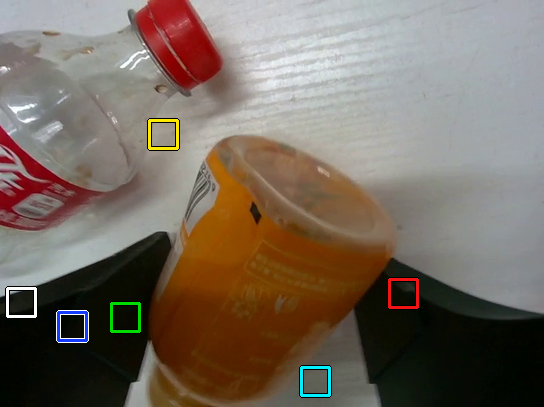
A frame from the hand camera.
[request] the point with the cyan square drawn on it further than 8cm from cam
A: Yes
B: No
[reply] A
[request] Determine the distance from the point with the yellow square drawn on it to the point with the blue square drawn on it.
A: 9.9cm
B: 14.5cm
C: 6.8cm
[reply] A
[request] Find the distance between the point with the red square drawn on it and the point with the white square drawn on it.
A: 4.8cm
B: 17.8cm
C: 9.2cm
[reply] C
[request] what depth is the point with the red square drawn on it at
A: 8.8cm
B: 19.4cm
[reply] A
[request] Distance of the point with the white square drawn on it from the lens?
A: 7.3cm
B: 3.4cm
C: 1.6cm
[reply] A
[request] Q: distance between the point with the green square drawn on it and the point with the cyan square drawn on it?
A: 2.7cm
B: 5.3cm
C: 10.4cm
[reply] C
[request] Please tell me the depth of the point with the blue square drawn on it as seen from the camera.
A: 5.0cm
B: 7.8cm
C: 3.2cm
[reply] B
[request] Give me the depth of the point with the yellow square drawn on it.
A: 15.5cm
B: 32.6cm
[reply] A
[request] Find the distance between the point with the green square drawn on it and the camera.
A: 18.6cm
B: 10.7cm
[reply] B
